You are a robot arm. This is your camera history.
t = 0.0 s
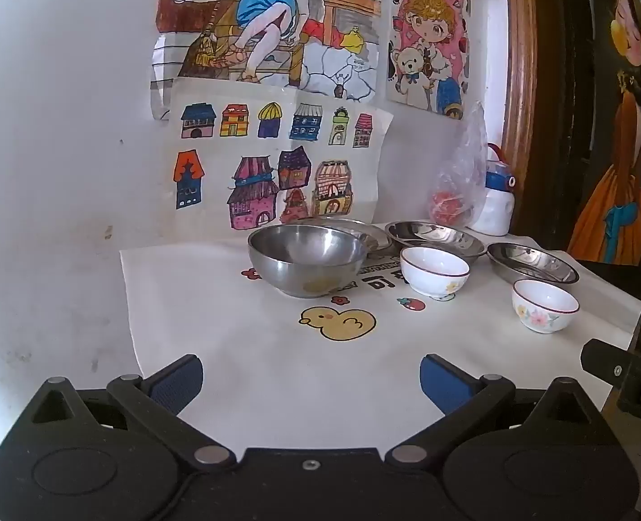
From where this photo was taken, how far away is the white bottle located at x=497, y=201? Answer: 63.0 centimeters, roughly.
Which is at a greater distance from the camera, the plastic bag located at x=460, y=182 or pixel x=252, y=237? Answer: The plastic bag located at x=460, y=182 is the more distant one.
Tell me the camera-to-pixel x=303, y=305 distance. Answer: I'd estimate 31.6 centimeters.
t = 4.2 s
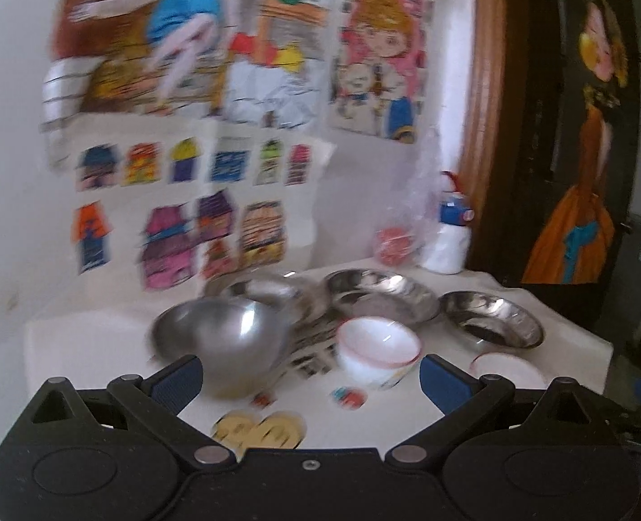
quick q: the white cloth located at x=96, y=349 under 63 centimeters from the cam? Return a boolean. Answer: true
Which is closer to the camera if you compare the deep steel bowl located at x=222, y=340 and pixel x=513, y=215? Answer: The nearer one is the deep steel bowl located at x=222, y=340.
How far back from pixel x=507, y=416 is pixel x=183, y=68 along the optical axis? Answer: That's about 24.8 centimeters.
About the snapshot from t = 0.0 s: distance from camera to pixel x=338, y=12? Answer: 45.2 centimeters, roughly.
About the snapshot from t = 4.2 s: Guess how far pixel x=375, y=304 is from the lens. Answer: The camera is 44.4 centimeters from pixel x=375, y=304.
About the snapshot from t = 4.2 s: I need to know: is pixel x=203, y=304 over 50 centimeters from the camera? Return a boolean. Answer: false
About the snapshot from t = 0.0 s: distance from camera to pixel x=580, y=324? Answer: Around 30.7 centimeters.
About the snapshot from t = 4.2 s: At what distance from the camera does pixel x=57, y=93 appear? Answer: 23.7 centimeters, roughly.
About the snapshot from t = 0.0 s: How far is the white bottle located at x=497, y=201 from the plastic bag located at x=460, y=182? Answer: Roughly 8.9 centimeters.
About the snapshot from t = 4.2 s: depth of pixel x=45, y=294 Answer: Maybe 28.8 centimeters.
